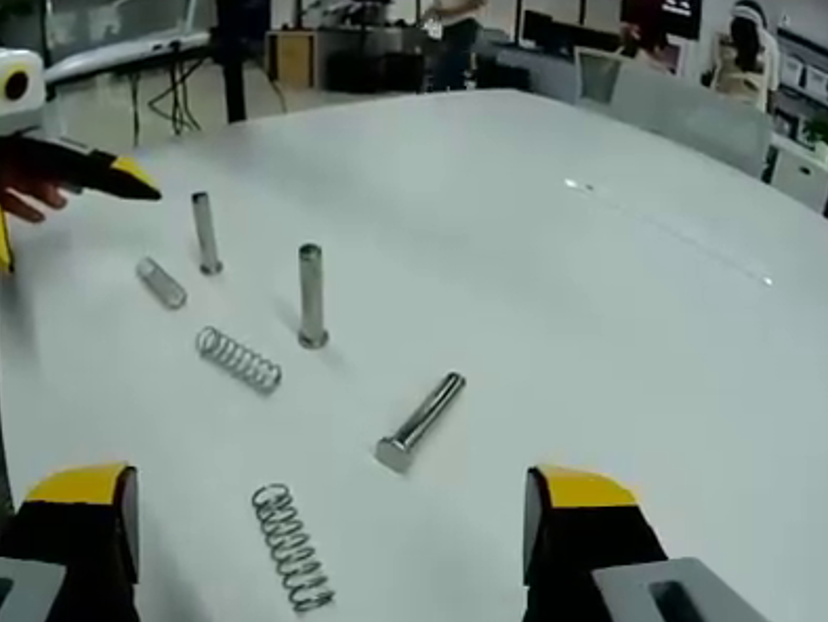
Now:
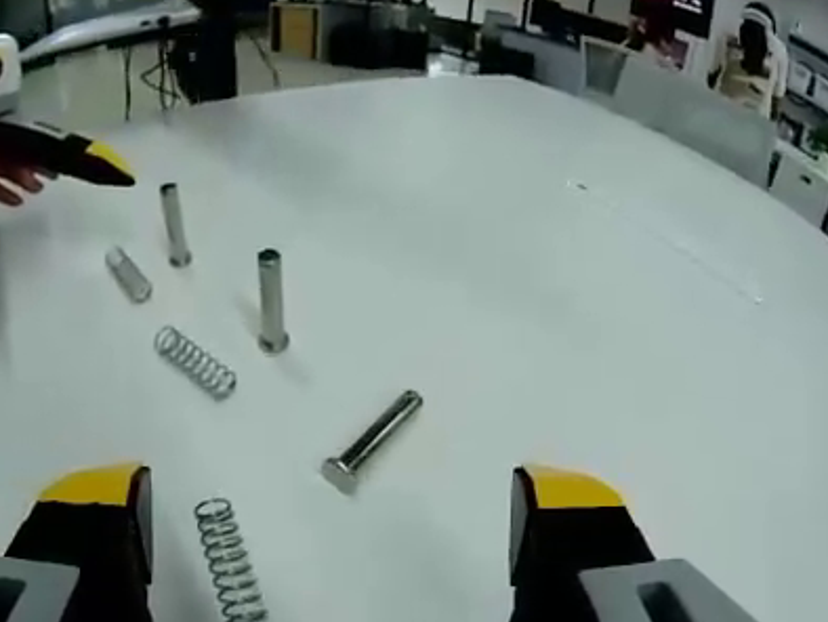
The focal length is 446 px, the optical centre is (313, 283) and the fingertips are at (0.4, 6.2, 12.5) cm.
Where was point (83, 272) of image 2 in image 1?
[112, 282]
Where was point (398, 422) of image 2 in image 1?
[445, 401]
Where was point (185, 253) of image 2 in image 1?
[216, 261]
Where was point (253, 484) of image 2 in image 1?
[308, 471]
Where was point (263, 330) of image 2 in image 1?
[303, 327]
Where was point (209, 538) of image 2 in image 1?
[268, 526]
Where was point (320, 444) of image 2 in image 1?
[369, 428]
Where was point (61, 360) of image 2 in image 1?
[97, 364]
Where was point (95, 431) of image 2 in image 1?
[133, 431]
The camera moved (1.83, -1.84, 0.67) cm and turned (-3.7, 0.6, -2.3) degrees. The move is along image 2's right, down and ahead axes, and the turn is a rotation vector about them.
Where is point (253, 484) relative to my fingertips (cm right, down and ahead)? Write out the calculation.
Match in image 1: (308, 471)
Lens distortion: too large to triangulate
Depth by eye ~ 17.8 cm
Right of the camera ~ -2.6 cm
Down from the camera ~ 8.7 cm
Offset = (right, down, depth) - fingertips = (-2.6, 8.7, 17.8) - (0.4, 6.2, 12.5) = (-3.0, 2.5, 5.3) cm
Would closing now pinch that exact spot? no
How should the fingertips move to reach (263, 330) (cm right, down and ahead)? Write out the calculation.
Match in image 1: (303, 327)
Lens distortion: small
Corrected for the turn = (303, 327) rotated by (3.7, -0.6, 2.3) degrees = (297, 298)
Parallax in x = 297 - 263 = 34 px
Pixels from centre = 297 - 313 = -16 px
Depth = (focal length * move right - pixels from centre * move ahead) / parallax = (446 * 1.83 - (-16) * 0.67) / 34 = (816.18 - (-10.72)) / 34 = 826.9 / 34 = 24.3 cm
Right of the camera = (x - centre x) * depth / focal length = (263 - 313) * 24.3 / 446 = -2.7 cm
Down from the camera = (y - centre y) * depth / focal length = (330 - 283) * 24.3 / 446 = 2.6 cm
Offset = (right, down, depth) - fingertips = (-2.7, 2.6, 24.3) - (0.4, 6.2, 12.5) = (-3.1, -3.6, 11.8) cm
Would closing now pinch that exact spot? no
